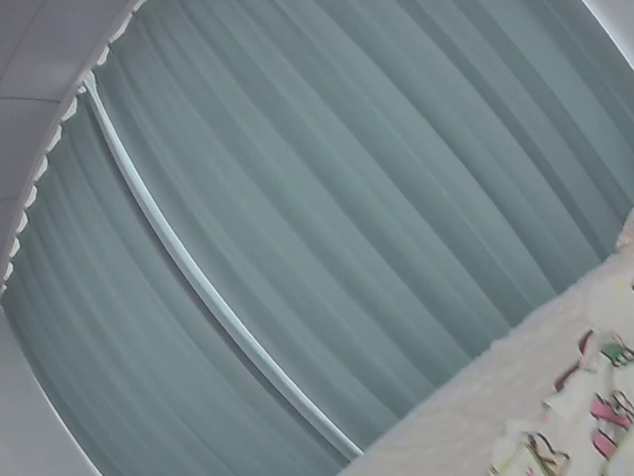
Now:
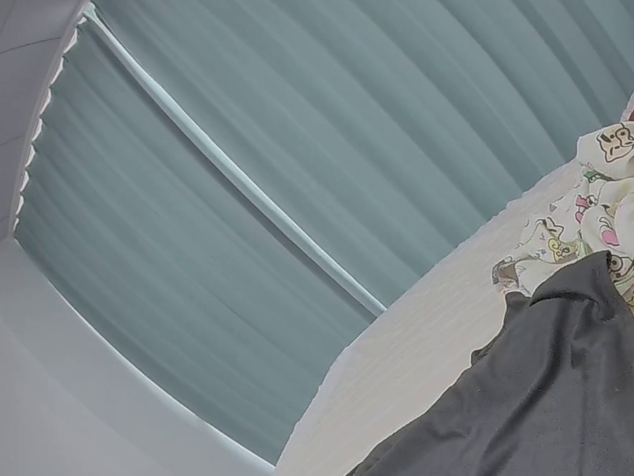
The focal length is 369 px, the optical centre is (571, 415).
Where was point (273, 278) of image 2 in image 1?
[240, 407]
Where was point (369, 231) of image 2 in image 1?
[343, 365]
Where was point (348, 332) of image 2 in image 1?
[319, 475]
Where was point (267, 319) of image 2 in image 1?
[233, 450]
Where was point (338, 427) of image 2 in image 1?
out of view
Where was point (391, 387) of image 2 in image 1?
out of view
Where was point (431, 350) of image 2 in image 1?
out of view
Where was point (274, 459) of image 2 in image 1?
out of view
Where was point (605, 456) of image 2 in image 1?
out of view
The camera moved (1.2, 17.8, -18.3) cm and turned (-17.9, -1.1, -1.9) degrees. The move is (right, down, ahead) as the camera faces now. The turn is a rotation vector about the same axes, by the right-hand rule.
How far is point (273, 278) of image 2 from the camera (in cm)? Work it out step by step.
Same point in image 1: (240, 407)
Lens distortion: too large to triangulate
Depth by eye ≈ 139.8 cm
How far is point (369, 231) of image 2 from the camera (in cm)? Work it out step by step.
Same point in image 1: (343, 365)
Lens distortion: too large to triangulate
Depth by eye ≈ 138.1 cm
